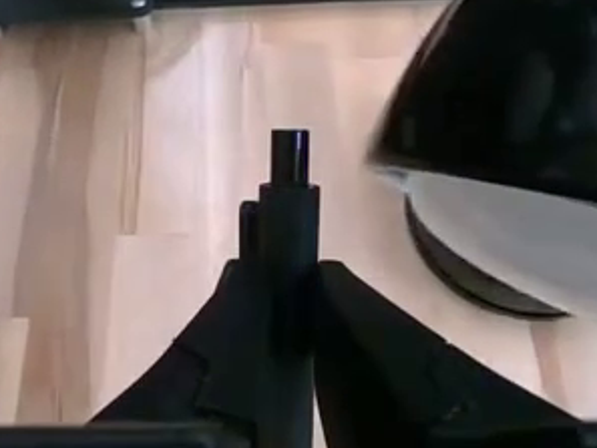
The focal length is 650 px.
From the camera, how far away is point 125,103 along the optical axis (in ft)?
1.347

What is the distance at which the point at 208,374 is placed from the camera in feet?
0.219

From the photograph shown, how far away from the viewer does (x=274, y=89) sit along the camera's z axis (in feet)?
1.383

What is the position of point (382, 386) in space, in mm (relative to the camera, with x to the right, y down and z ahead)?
(8, 17, 69)

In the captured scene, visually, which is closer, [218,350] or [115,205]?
[218,350]

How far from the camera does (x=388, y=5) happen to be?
18.07 inches

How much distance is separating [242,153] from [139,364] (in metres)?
0.139

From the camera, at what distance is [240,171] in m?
0.394

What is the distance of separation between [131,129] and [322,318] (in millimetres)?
338

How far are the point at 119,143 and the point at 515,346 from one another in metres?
0.255

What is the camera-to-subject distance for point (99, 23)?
0.440 meters

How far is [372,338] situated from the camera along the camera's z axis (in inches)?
3.05

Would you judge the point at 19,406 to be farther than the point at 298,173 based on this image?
Yes

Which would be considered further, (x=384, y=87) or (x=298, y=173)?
(x=384, y=87)

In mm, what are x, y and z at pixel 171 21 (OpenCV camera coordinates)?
(-89, -143, 443)

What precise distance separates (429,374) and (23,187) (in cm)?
36.2

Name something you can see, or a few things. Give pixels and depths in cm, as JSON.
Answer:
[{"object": "thin dark pen", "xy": [286, 246], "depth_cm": 10.3}]

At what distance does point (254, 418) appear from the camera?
62 mm
